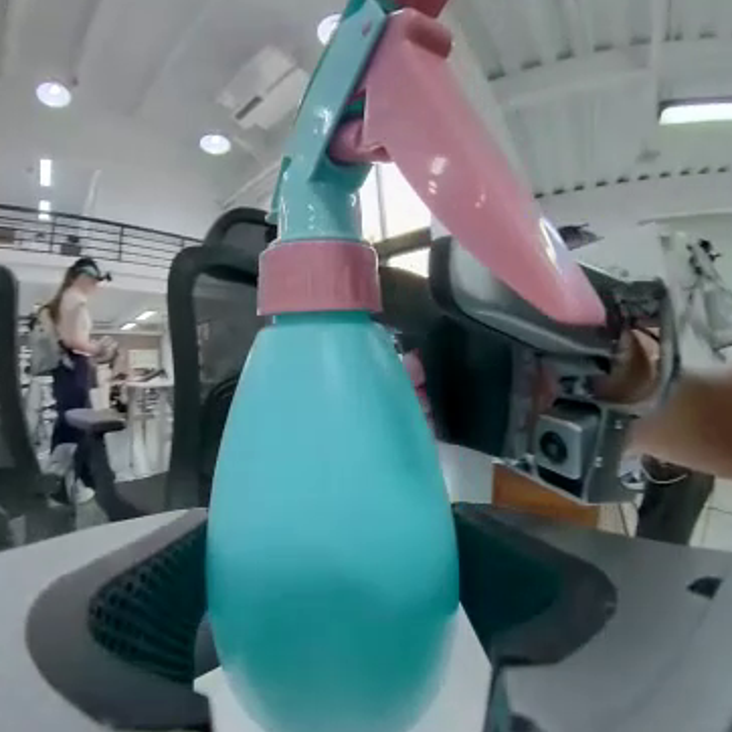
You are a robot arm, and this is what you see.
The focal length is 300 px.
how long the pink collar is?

~0.039 m.

